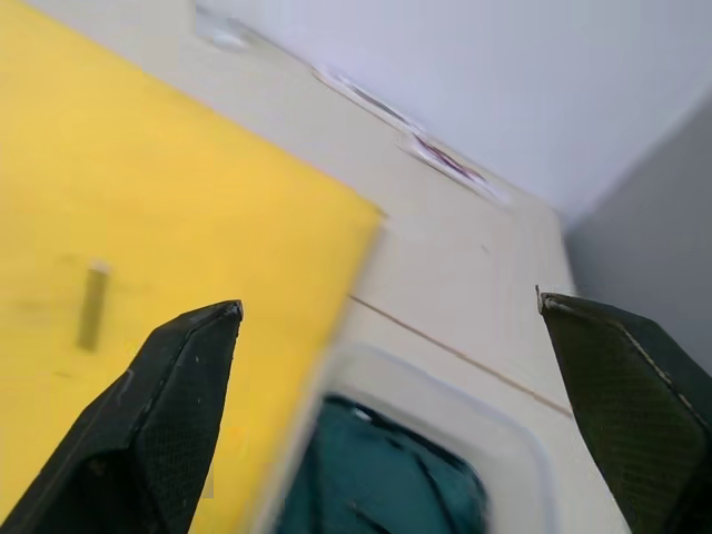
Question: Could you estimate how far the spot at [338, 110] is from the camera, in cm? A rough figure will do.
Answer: 58cm.

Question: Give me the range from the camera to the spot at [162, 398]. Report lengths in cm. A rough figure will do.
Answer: 6cm.

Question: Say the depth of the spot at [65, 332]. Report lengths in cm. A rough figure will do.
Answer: 22cm.

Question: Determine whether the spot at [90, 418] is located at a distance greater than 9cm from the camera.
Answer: No.

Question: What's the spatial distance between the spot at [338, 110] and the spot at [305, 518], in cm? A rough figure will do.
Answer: 50cm.

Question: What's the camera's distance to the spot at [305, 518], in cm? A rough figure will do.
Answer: 20cm.

